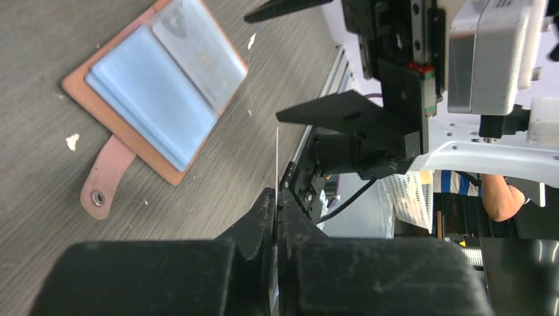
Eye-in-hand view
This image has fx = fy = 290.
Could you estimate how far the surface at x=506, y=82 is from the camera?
Around 122 mm
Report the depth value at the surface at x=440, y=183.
Around 1477 mm
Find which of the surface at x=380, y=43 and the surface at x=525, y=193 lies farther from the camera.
The surface at x=525, y=193
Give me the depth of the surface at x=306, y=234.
Around 83 mm
